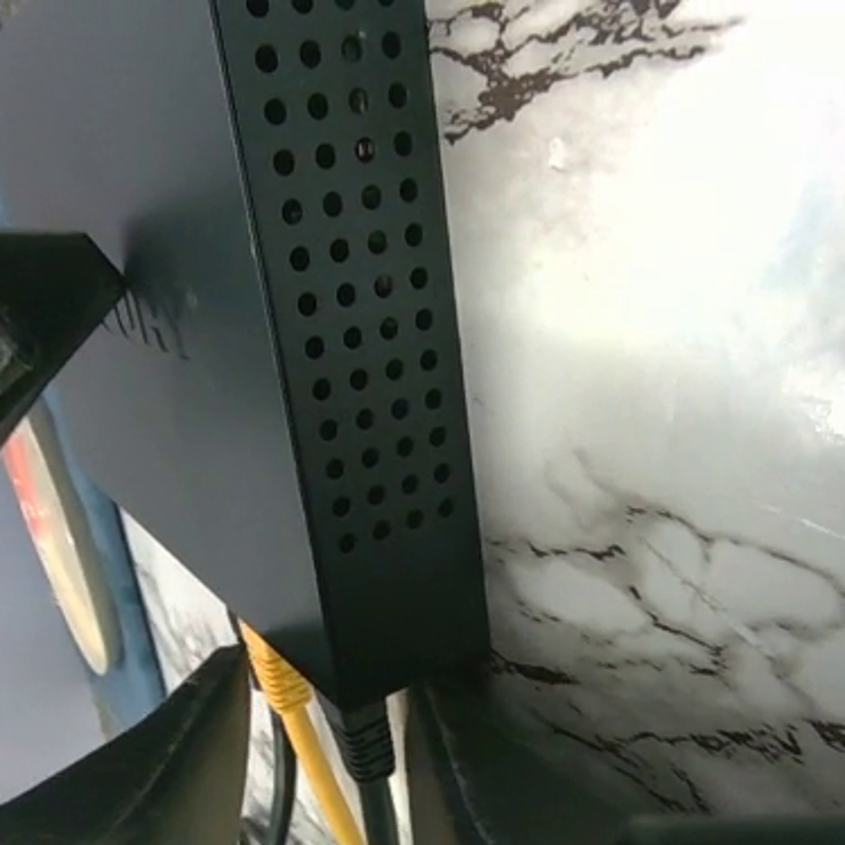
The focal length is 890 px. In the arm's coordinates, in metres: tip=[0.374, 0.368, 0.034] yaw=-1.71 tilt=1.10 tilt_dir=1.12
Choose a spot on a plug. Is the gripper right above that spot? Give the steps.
Plug: at (371, 737)
Going straight down, the gripper lands at: (392, 639)
Error right in the picture ~ 0.015 m (as if seen from straight overhead; perspective puts the point's pixel left of the landing spot)
Error up in the picture ~ -0.004 m
Picture right, in the arm's axes = (cos(yaw), sin(yaw)) = (cos(-1.71), sin(-1.71)) = (-0.139, -0.990)
Picture up, in the arm's axes = (-sin(yaw), cos(yaw)) = (0.990, -0.139)
Move = error right * picture right + error up * picture up = 0.015 * (-0.139, -0.990) + (-0.004) * (0.990, -0.139) = (-0.006, -0.014) m
Target = tip + move = (0.374, 0.368) + (-0.006, -0.014) = (0.368, 0.354) m
Length of the move = sqrt((-0.006)**2 + (-0.014)**2) = 0.015 m
Lined up (within 0.02 m)? 0.015 < 0.02, so yes
